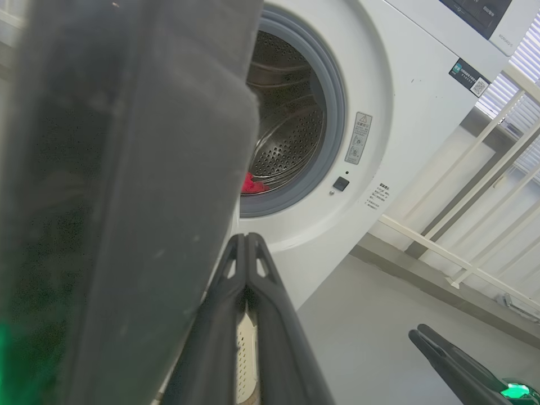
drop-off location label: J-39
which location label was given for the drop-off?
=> J-39
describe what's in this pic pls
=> A wrist or gripper camera view, tilted, of dark gripper fingers in front of an open white front-loading washing machine, with a white railing and window blinds off to the right.
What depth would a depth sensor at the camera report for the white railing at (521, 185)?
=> Approximately 4.0 feet
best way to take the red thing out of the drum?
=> Pinch it, then pull out slowly, clear of the rim.
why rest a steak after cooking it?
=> Resting lets the juices settle so less runs out when you cut it.
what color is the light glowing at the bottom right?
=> It's glowing green.
